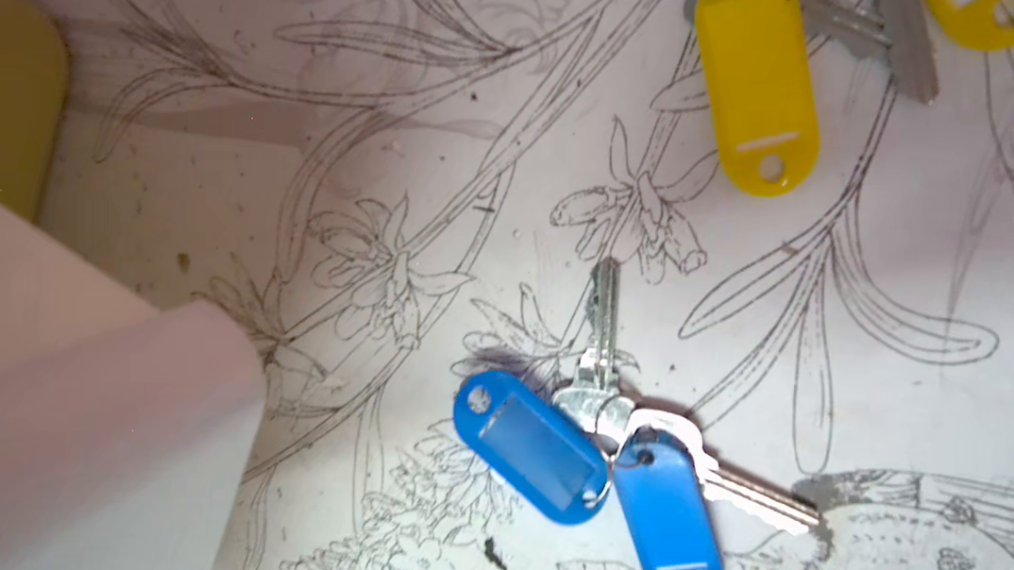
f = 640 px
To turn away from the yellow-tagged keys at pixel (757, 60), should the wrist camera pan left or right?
Left.
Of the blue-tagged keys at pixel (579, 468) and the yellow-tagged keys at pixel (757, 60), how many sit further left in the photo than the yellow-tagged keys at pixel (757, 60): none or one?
One.
